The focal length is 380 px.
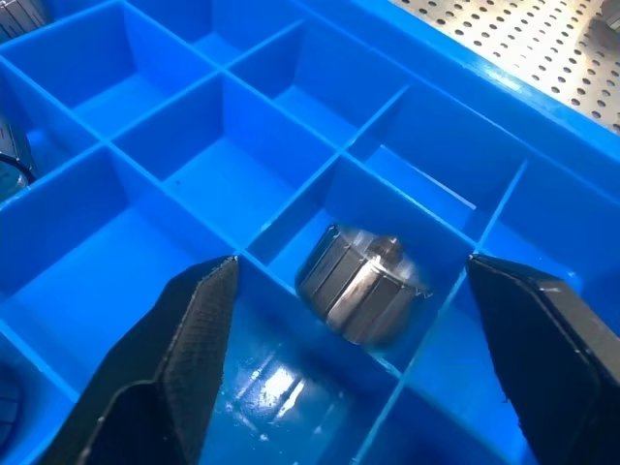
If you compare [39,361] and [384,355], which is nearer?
[39,361]

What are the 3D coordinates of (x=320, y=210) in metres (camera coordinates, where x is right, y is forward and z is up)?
(0.005, 0.160, 0.011)

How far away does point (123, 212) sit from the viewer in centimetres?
14.6

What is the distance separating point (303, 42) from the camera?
170 millimetres

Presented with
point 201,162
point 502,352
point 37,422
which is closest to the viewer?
point 502,352

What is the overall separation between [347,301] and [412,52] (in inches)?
4.17

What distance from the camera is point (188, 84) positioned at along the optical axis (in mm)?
163

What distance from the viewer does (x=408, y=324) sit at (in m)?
0.105

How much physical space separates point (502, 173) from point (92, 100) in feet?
0.587

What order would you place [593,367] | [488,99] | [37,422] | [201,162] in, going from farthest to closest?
[201,162], [488,99], [37,422], [593,367]

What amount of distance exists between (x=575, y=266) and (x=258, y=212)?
13.7 cm

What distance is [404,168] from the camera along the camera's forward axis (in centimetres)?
17.8

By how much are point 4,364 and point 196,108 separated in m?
0.106

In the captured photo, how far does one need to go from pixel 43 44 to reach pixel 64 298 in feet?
0.304

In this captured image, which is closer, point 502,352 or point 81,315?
point 502,352

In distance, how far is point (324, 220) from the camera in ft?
0.522

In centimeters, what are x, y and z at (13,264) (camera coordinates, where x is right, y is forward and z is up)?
(-9.3, 11.8, -0.9)

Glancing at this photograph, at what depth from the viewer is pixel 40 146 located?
0.151 m

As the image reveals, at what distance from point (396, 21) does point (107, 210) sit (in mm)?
131

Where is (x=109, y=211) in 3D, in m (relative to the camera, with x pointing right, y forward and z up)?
(-0.074, 0.141, 0.010)

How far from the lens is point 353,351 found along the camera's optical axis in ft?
0.354

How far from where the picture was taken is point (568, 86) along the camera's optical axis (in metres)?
0.278
